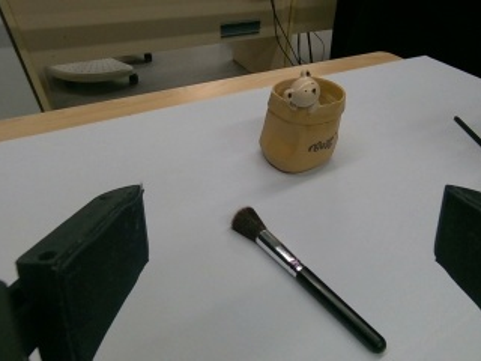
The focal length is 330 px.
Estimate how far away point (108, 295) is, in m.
0.074
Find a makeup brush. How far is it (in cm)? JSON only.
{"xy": [248, 226], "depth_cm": 27.3}
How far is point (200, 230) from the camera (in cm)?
28.2
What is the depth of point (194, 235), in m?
0.278
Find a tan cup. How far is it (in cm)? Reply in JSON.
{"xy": [299, 131], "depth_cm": 31.5}
